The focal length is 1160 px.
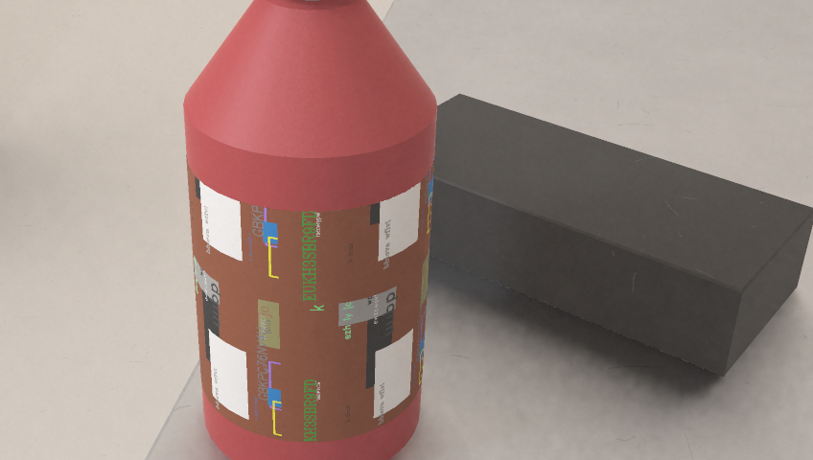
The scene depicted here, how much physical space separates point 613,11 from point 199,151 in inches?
17.80

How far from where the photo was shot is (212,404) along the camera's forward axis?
34.5 cm

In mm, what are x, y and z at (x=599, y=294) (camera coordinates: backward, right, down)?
(-408, 68, 23)

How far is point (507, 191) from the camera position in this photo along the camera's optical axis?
1.393 feet

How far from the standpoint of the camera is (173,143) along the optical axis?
2135mm

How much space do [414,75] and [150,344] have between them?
1.36 meters

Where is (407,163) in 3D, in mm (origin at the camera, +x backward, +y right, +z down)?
(-301, 0, -17)

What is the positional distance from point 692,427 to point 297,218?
0.506 feet

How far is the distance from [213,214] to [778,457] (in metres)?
0.19

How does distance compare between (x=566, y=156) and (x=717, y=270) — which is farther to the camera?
(x=566, y=156)

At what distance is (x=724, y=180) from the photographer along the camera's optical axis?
438mm

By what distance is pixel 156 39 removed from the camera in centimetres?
256.9

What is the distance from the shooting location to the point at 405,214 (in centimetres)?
30.8

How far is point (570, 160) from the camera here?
0.45 metres

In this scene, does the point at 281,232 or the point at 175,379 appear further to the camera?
the point at 175,379

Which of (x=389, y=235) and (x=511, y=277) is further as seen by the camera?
(x=511, y=277)

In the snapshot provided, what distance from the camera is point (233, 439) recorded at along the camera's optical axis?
13.46 inches

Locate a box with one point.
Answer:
(613, 232)
